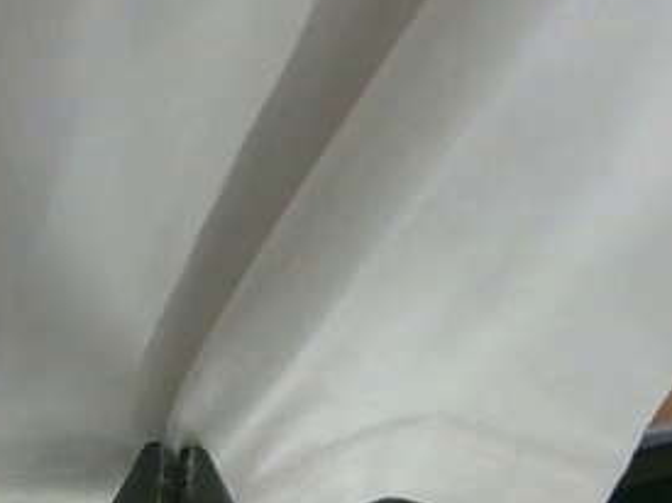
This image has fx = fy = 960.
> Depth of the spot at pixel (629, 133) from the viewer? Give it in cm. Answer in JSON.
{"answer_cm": 15.7}
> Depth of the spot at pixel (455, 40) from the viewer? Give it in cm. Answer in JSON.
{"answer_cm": 12.5}
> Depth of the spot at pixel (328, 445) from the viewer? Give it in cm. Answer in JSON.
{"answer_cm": 16.8}
